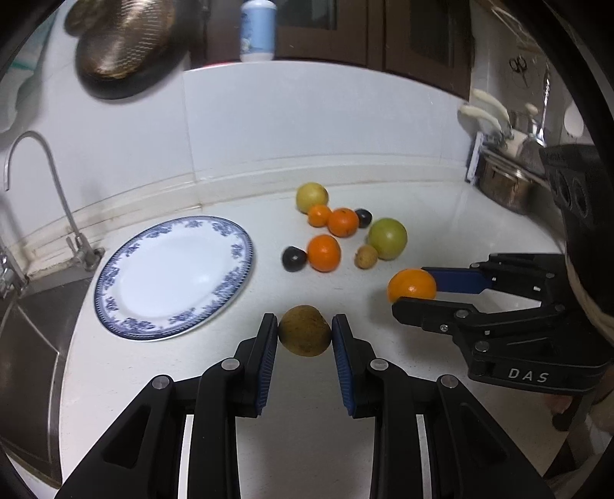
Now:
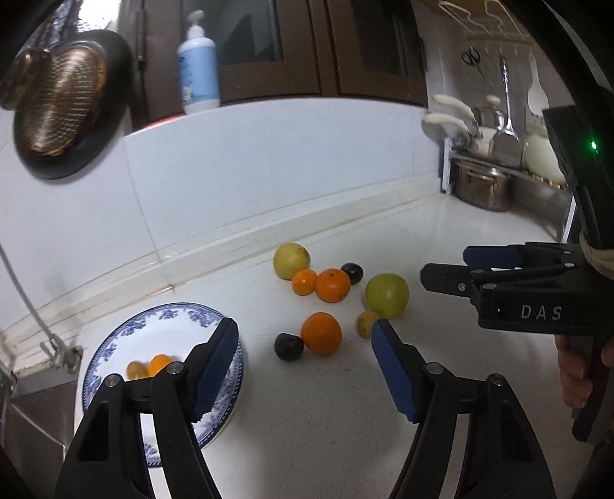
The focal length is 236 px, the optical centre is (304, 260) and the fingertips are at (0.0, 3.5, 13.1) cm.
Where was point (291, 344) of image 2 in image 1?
[296, 257]
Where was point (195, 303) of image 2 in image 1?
[219, 217]
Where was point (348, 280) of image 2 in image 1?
[357, 220]
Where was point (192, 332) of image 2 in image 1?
[213, 240]
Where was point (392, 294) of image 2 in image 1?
[392, 236]
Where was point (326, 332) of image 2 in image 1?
[328, 252]
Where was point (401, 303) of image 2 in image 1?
[398, 247]
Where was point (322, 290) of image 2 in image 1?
[333, 225]
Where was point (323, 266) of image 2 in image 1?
[338, 205]
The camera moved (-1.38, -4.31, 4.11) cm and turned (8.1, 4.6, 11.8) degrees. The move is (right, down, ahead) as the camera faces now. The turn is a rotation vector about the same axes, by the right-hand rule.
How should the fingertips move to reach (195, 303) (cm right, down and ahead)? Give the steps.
Match in image 1: (219, 217)
Lens distortion: too large to triangulate
Estimated depth: about 27.7 cm
Right of the camera: about -14.0 cm
Down from the camera: about 5.4 cm
From the fingertips = (right, down, depth) - fingertips = (-14.0, 5.4, 27.7) - (0.0, 3.5, 13.1) = (-14.0, 1.9, 14.6) cm
Between the fingers? no
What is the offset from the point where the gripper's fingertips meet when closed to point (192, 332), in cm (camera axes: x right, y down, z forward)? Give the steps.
Match in image 1: (213, 240)
Lens distortion: too large to triangulate
Estimated depth: about 24.3 cm
Right of the camera: about -13.0 cm
Down from the camera: about 8.4 cm
From the fingertips = (right, down, depth) - fingertips = (-13.0, 8.4, 24.3) - (0.0, 3.5, 13.1) = (-13.0, 4.9, 11.2) cm
Between the fingers? no
